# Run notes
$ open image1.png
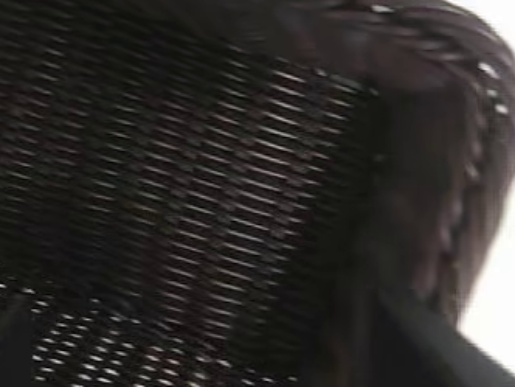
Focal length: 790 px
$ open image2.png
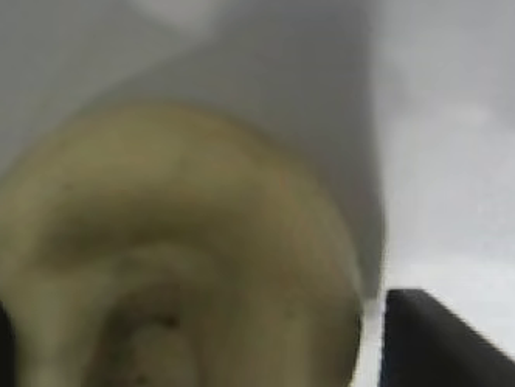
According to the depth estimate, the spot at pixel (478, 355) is 0.099 metres from the camera.
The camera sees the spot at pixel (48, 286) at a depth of 0.113 metres.
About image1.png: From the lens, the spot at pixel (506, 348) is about 0.331 metres away.
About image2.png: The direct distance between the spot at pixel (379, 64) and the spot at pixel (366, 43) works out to 0.004 metres.
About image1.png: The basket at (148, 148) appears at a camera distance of 0.327 metres.
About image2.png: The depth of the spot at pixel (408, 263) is 0.147 metres.
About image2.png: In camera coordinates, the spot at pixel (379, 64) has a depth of 0.132 metres.
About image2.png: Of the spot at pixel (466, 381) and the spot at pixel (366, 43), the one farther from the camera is the spot at pixel (366, 43).
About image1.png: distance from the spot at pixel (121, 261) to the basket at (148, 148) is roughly 0.049 metres
